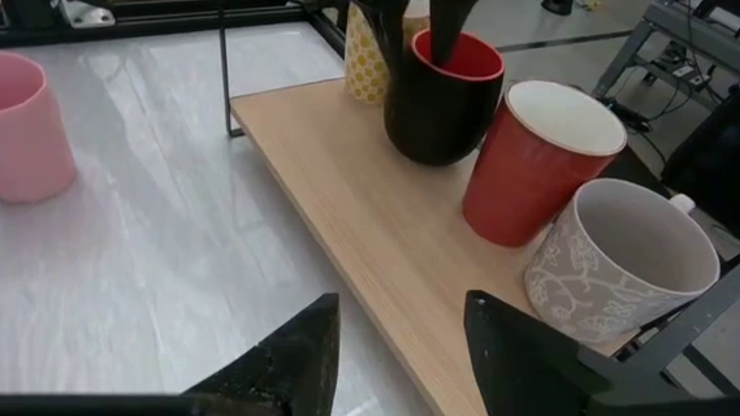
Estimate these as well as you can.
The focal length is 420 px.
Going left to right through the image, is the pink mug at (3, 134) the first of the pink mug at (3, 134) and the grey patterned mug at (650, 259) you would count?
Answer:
yes
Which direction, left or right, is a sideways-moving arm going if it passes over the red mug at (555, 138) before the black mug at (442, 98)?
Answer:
left
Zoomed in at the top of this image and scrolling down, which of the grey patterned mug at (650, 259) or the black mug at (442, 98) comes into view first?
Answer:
the black mug
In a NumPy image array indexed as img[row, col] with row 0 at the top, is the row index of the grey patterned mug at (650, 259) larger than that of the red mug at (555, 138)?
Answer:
yes
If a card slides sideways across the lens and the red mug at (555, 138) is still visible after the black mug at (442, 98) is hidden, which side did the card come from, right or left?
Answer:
left
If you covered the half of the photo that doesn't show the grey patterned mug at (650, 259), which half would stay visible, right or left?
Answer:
right
